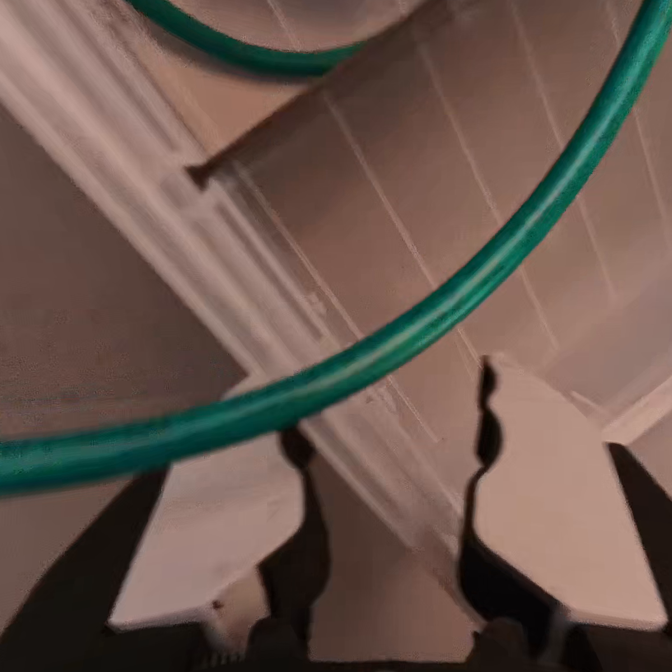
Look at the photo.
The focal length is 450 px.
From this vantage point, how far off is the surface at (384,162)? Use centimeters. The surface at (384,162) sits about 16.1 centimeters away.
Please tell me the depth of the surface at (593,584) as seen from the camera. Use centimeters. It's about 5.7 centimeters away.
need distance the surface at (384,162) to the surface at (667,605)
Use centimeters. 14.6 centimeters or so.
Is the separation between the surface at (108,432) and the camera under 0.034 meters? no
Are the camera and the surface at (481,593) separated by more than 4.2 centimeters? yes
